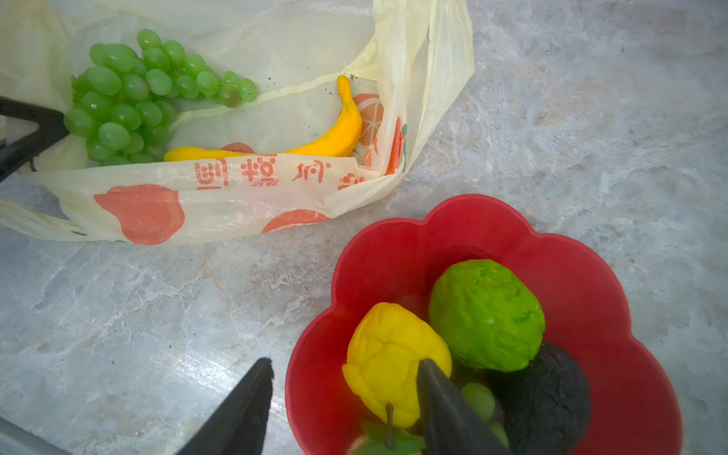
Robot, is the green citrus at (487, 315) under 20 cm from your finger tips?
yes
In the wrist camera image, what side-to-side and up-down translation aligns the tool tip with the dark avocado at (551, 394), in cm? Round it. Just the number. Use signs: + is right and up.
(13, -8)
How far does the red flower-shaped plate at (590, 276) sit to either side of the jaws, in cm? Round it. Just the number. Use signs: + is right.
18
Tell me the along-axis distance from the gripper's tips to the red flower-shaped plate at (590, 276). In cm, please. Round it. Just the number.
10
Tell me which way, left or right, the TCP should go for the yellow citrus at (390, 354).
right
